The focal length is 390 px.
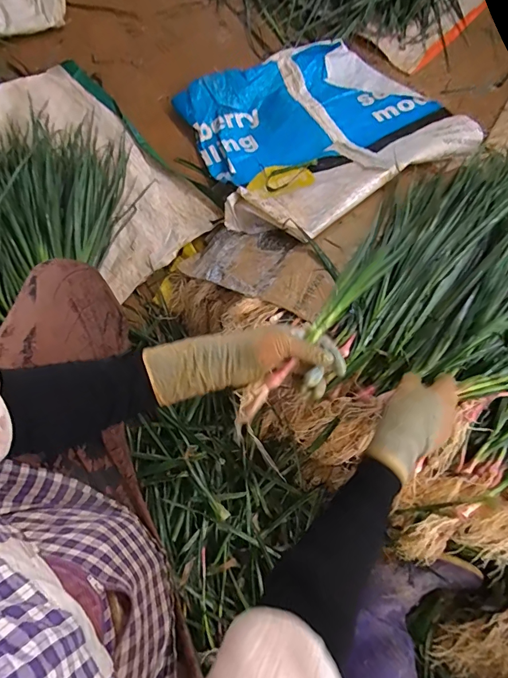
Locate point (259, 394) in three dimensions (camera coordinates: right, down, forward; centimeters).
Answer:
(0.6, 6.1, 43.1)

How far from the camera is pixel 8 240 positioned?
756 mm

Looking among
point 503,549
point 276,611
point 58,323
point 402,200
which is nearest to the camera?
point 276,611

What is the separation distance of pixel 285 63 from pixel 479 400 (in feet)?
2.922

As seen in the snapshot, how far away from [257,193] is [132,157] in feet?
1.121

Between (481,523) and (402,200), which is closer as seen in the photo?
(481,523)

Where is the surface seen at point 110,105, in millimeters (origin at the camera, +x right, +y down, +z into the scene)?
(-361, -586, 989)

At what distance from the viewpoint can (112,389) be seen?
15.71 inches

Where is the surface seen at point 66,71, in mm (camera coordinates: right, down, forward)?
(-478, -682, 1005)

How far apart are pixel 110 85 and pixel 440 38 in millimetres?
844

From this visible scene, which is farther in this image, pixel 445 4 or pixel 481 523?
pixel 445 4

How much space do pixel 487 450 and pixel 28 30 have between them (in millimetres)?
1431

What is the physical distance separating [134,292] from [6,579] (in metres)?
0.670

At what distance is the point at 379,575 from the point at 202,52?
1240mm

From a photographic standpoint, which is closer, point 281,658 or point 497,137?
point 281,658

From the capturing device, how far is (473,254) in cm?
62.2

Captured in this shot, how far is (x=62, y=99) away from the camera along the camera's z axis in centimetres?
98.5

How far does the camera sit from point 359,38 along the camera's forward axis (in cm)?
97.8

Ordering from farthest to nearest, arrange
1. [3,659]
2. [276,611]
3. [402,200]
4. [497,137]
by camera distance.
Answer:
1. [497,137]
2. [402,200]
3. [276,611]
4. [3,659]

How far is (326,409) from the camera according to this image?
0.571m

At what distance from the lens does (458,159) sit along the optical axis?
0.799 meters

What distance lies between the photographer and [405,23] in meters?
0.985

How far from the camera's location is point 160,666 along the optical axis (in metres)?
0.417
